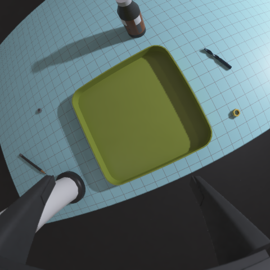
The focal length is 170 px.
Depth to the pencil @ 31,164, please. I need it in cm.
Somewhere near 45.1 cm.

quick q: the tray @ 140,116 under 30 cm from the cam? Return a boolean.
false

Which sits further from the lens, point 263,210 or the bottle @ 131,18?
Point 263,210 is further away.

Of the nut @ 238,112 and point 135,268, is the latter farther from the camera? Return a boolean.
true

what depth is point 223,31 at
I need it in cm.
The camera is 33.5 cm from point 223,31.

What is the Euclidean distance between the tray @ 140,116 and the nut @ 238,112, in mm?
Approximately 228 mm.

